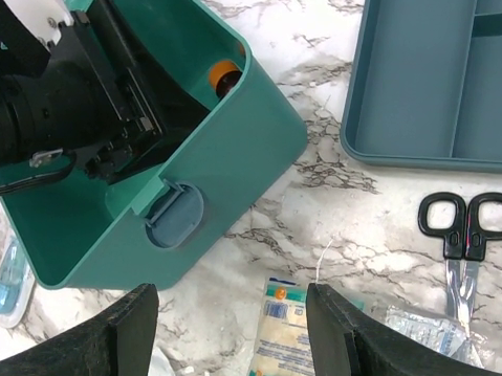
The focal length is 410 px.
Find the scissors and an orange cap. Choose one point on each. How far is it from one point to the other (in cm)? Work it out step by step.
Scissors: pixel (465, 238), depth ≈ 28.0 cm
Orange cap: pixel (221, 68), depth ≈ 35.4 cm
Offset in the image plane ≈ 22.6 cm
Depth offset = 35.4 − 28.0 = 7.4 cm
Total distance = √(offset in the image plane² + depth offset²) = √(22.6² + 7.4²) = 23.8 cm
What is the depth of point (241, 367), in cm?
34.6
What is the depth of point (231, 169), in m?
0.295
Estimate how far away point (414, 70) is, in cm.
31.6
